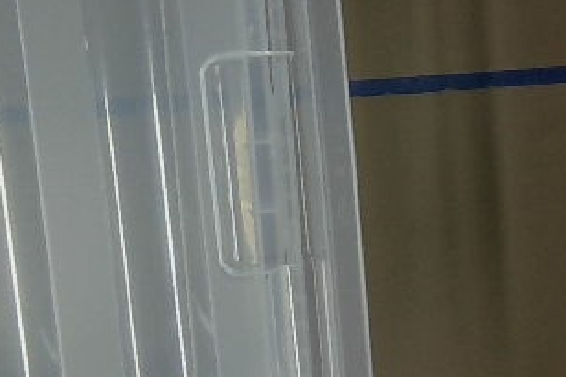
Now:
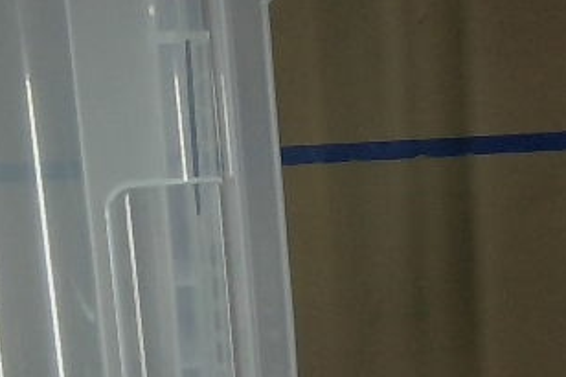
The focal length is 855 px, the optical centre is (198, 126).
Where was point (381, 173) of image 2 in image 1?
[413, 105]
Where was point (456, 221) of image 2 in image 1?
[481, 147]
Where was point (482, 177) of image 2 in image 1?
[502, 108]
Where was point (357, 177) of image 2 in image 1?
[392, 109]
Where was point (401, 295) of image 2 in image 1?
[433, 214]
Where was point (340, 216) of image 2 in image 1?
[378, 144]
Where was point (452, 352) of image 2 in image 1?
[480, 266]
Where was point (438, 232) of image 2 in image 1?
[465, 157]
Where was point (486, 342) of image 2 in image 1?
[510, 257]
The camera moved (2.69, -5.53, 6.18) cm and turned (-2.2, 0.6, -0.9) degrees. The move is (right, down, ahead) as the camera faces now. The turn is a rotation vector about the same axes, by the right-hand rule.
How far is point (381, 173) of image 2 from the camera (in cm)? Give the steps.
In image 1: (413, 105)
Lens distortion: small
Without the rotation = (413, 105) rotated by (2.2, -0.6, 0.9) degrees = (404, 76)
Disparity in y = 76 - 173 = -97 px
Pixels from centre = 76 - 126 = -50 px
Depth = (focal length · move down - pixels from centre · move ahead) / disparity = (855 · (-5.53) - (-50) · 6.18) / (-97) = (-4728.15 - (-309)) / (-97) = -4419.15 / (-97) = 45.6 cm
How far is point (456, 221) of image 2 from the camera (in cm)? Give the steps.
In image 1: (481, 147)
Lens distortion: small
Without the rotation = (481, 147) rotated by (2.2, -0.6, 0.9) degrees = (471, 119)
Disparity in y = 119 - 221 = -102 px
Pixels from centre = 119 - 126 = -7 px
Depth = (focal length · move down - pixels from centre · move ahead) / disparity = (855 · (-5.53) - (-7) · 6.18) / (-102) = (-4728.15 - (-43.26)) / (-102) = -4684.89 / (-102) = 45.9 cm
